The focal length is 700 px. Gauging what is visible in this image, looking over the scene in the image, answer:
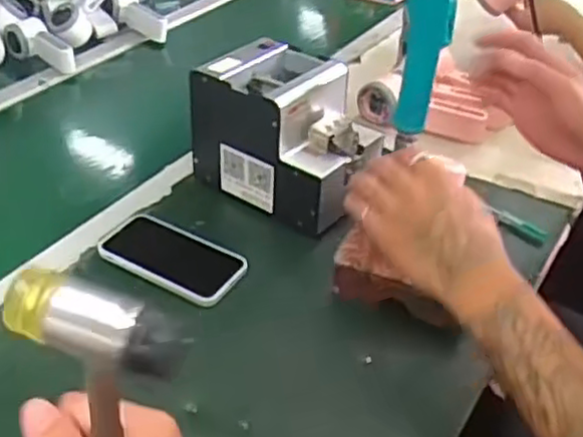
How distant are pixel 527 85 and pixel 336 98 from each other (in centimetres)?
20.2

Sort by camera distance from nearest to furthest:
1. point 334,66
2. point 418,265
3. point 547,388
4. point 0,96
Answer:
point 547,388 → point 418,265 → point 334,66 → point 0,96

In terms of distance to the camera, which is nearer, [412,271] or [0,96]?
[412,271]

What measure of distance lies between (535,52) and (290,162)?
0.26m

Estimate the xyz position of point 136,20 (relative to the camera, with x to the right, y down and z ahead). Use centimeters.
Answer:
(-26.8, -34.4, 121.1)

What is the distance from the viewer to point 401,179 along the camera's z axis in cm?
58.3

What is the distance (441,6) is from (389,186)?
0.704ft

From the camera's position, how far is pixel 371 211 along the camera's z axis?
23.07 inches

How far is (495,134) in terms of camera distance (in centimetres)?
89.8

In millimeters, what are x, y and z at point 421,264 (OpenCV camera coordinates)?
(104, 36, 566)

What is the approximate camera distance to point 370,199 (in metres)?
0.59

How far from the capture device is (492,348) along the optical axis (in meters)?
0.51

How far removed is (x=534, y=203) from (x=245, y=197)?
327mm

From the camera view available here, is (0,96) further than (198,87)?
Yes

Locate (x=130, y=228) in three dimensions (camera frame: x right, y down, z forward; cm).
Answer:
(-17.2, 1.0, 74.7)

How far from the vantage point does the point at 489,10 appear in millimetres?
1078

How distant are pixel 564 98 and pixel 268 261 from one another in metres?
0.33

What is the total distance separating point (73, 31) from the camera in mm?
1134

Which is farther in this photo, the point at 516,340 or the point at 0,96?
the point at 0,96

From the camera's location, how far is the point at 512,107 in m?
0.72

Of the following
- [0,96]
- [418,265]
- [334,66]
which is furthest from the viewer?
[0,96]

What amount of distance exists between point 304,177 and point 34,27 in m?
0.65

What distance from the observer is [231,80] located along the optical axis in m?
0.76
